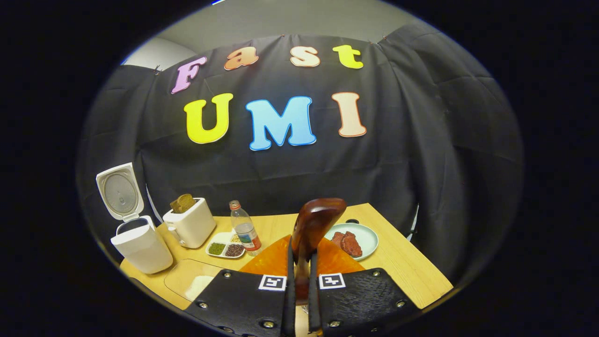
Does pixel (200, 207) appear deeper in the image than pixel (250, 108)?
no
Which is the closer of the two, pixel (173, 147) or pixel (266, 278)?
pixel (266, 278)
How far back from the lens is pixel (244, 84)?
27 in
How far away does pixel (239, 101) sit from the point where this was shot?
28 in
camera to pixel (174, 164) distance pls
28 in
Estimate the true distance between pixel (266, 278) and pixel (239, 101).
35 in
